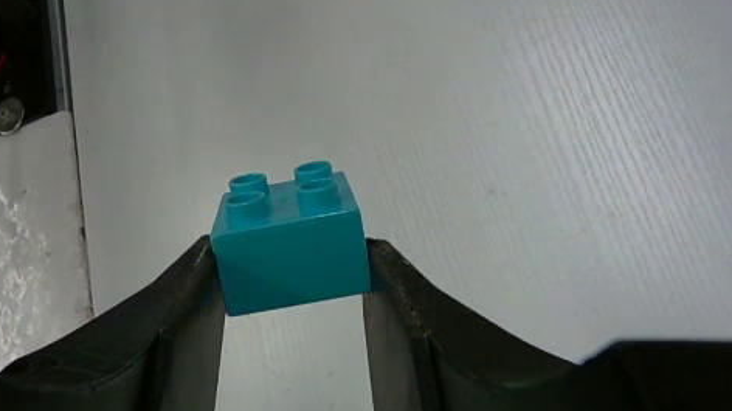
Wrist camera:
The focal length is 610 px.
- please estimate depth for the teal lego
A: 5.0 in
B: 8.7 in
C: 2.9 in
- A
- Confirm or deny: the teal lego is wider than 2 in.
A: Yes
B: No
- B
